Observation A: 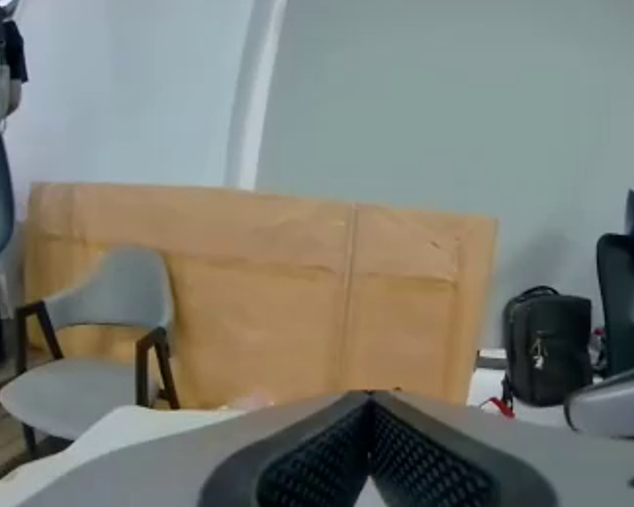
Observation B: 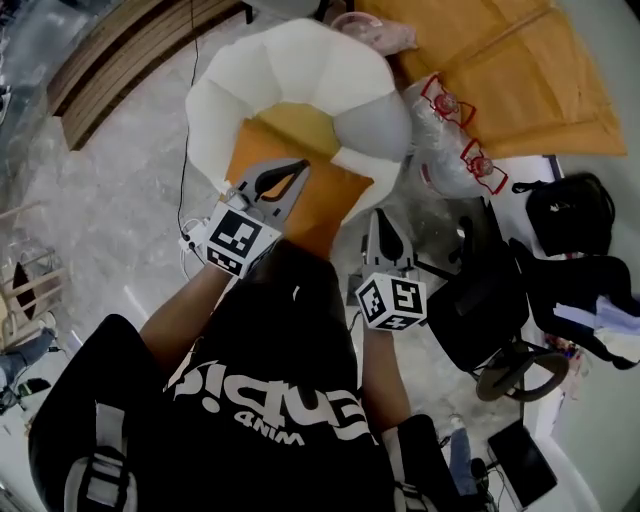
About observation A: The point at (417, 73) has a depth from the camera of 37 inches.
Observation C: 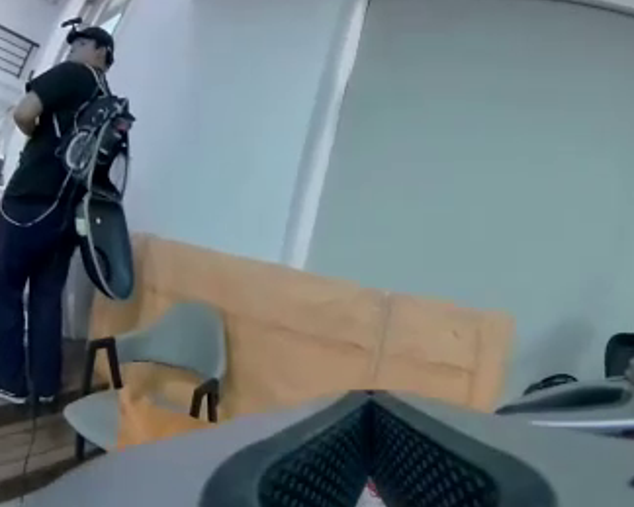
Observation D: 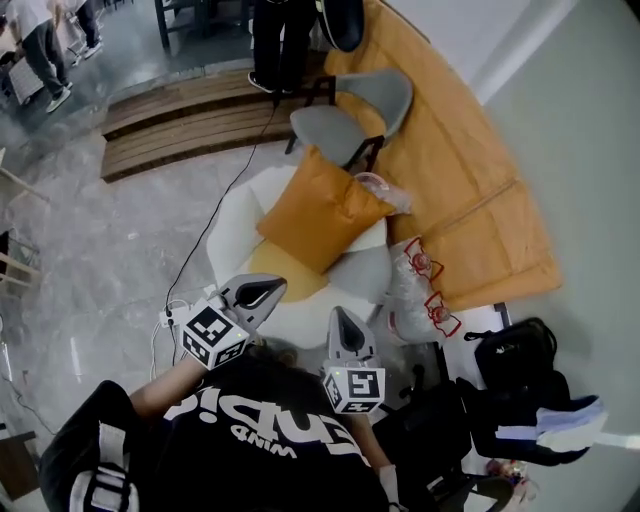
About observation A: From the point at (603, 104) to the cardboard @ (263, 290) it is 58 inches.
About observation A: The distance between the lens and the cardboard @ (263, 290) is 37 inches.
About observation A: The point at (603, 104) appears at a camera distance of 30 inches.
